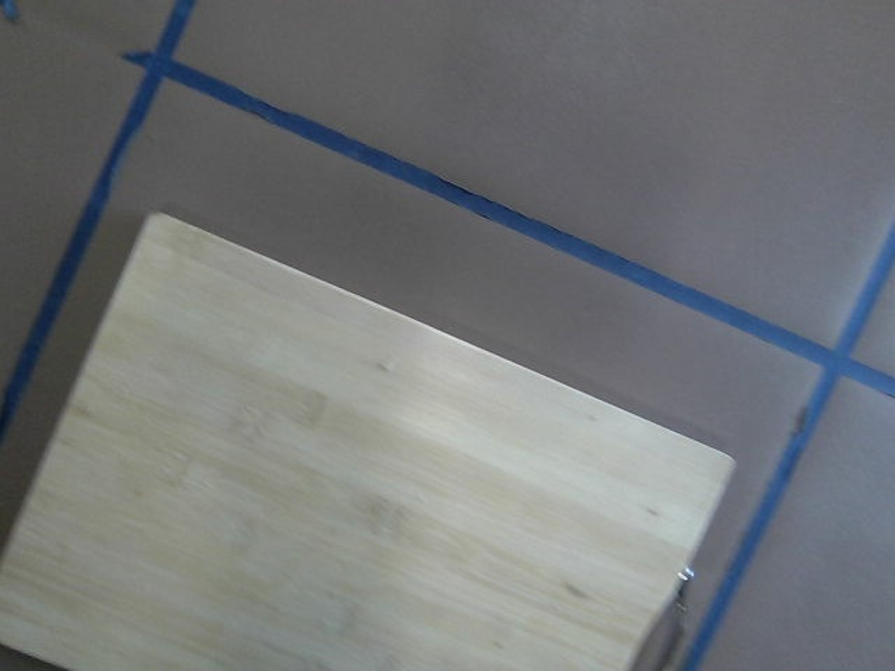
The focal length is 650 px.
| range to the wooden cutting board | 33.1 centimetres |
